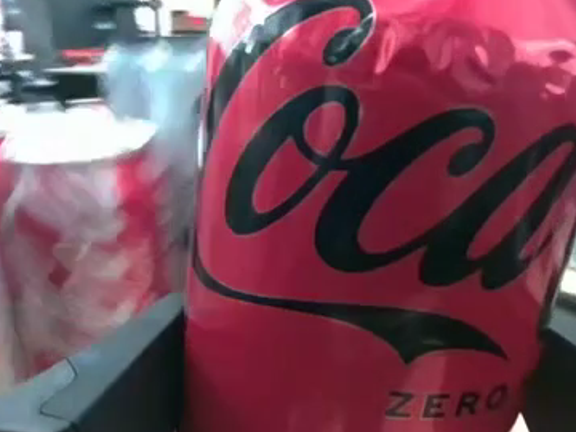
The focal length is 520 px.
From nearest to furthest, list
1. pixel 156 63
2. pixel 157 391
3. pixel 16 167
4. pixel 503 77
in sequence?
1. pixel 503 77
2. pixel 157 391
3. pixel 16 167
4. pixel 156 63

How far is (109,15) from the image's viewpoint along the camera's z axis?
2952 mm

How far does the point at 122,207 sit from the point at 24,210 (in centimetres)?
3.0

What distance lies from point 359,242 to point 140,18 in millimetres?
3414

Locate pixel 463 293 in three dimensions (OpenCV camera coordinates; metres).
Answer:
(0.024, 0.011, 0.069)

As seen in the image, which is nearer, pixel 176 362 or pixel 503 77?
pixel 503 77

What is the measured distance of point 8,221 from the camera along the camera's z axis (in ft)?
0.57

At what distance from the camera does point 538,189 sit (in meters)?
0.07

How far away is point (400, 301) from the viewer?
0.07 m

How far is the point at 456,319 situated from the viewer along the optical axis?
71mm

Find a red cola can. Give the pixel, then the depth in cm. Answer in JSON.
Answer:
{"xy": [400, 207], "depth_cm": 6.5}

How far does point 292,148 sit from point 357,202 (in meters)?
0.01

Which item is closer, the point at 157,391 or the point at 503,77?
the point at 503,77

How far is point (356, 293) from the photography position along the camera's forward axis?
69mm

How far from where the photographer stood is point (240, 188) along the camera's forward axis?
0.238 feet

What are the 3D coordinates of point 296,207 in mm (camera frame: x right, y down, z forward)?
(1, -1, 68)

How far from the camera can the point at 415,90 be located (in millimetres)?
61

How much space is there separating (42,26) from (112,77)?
9.399ft
